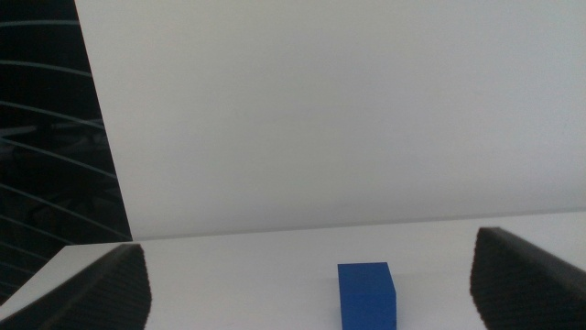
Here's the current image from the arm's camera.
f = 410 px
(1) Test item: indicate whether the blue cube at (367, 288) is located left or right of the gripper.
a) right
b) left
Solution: a
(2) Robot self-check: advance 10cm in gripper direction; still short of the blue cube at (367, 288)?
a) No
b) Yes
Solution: b
